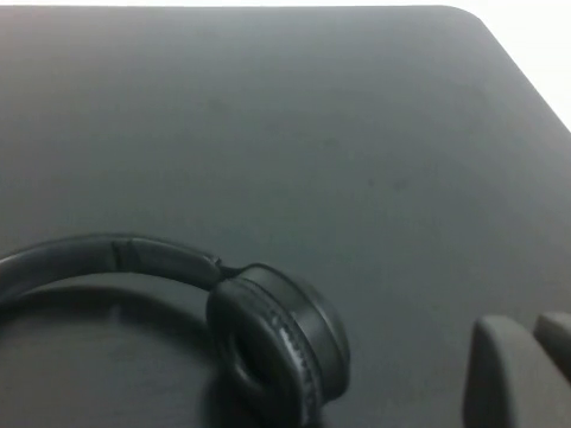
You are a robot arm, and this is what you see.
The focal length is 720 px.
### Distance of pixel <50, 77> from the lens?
About 51.5 cm.

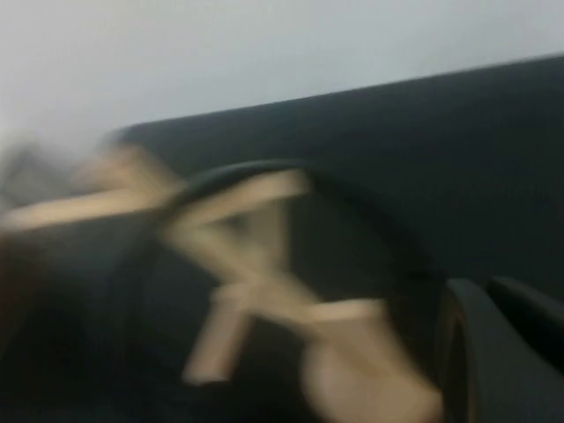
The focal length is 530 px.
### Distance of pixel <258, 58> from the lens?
About 58.1 cm.

